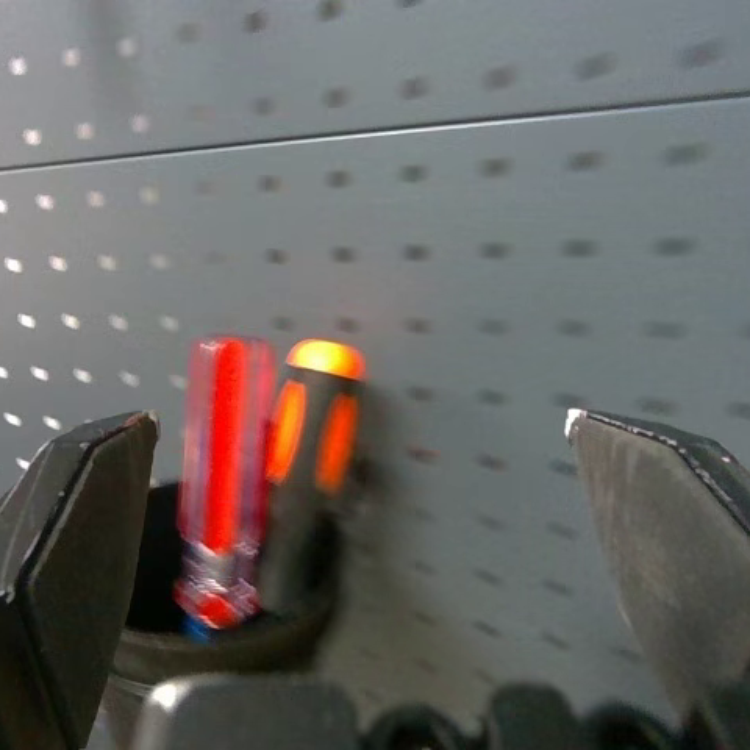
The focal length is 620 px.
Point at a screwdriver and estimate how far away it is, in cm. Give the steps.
Position in the image: (313, 425)
Endpoints: (288, 611), (326, 341)
Span in pixels = √((326 - 288)² + (611 - 341)²) = 273 px
Physical span ≈ 8.6 cm
Distance = focal length · physical span / span in pixels = 620 · 8.6 / 273 = 19.5 cm
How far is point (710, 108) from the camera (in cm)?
15.4
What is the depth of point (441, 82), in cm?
17.6
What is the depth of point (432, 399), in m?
0.212
